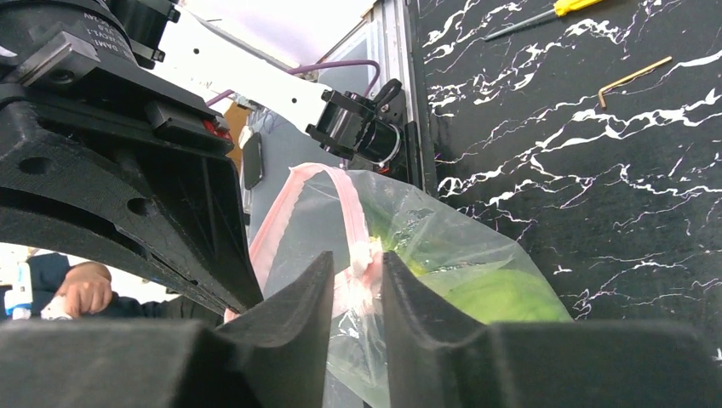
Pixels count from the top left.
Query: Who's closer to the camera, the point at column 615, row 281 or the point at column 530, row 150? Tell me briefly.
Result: It's the point at column 615, row 281.
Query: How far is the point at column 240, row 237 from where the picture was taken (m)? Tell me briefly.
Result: That's 0.187 metres.
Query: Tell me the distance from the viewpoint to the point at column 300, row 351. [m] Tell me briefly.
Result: 0.066 metres.
